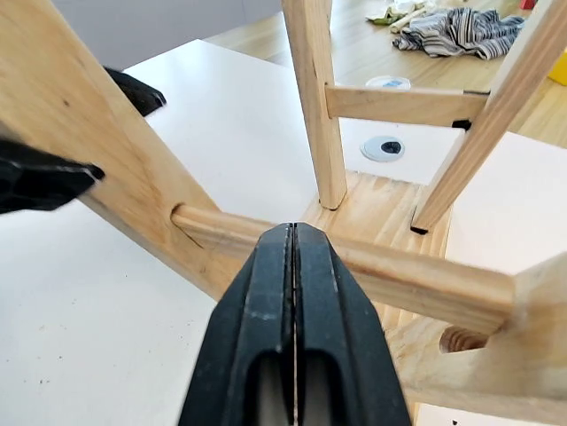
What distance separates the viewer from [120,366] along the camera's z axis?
22.8cm

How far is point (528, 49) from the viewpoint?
5.13 inches

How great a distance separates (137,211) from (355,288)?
4.11 inches

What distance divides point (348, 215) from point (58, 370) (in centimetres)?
30.2

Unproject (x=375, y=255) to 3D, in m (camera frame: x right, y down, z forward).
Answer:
(0.030, 0.012, 0.096)

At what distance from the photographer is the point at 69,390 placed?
220mm

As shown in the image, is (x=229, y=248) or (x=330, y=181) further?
(x=330, y=181)

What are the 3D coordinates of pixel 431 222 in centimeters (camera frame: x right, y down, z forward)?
(12.7, 0.1, 24.2)

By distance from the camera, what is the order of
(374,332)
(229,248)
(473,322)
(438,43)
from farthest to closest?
1. (438,43)
2. (229,248)
3. (473,322)
4. (374,332)

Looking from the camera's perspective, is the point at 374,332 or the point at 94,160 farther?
the point at 94,160

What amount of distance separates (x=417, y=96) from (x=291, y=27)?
92mm

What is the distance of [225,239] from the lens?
0.127 metres

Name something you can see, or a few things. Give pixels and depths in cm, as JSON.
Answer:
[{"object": "crossbar", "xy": [399, 267], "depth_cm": 9.2}]

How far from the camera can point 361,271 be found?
96 mm

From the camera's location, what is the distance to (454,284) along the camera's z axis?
0.086 m

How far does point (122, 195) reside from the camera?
0.375 feet

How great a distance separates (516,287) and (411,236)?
0.184 meters

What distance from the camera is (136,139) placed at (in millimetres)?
115
